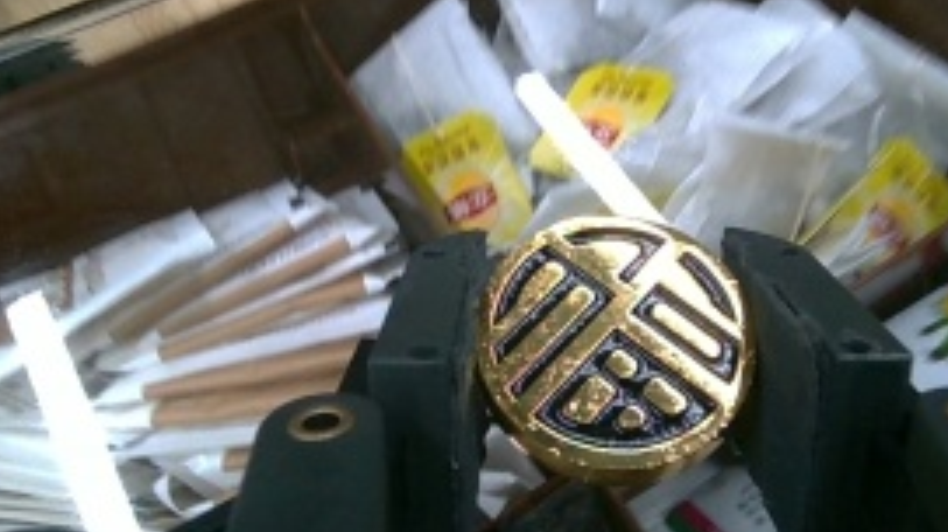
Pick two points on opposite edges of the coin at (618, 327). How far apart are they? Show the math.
Physical size ≈ 3.2 cm
Edge pixels: (599, 481), (632, 217)
Apparent size = √((632 − 599)² + (481 − 217)²) = 266 px
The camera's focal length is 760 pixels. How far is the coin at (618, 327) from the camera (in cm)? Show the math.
Depth = focal length × physical size / apparent size = 760 × 3.2 / 266 = 9.1 cm
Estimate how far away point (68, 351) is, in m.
0.156
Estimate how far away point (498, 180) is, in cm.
17.6
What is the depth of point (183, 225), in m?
0.180
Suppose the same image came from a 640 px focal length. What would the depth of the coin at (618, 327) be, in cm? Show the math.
Depth = focal length × physical size / apparent size = 640 × 3.2 / 266 = 7.7 cm
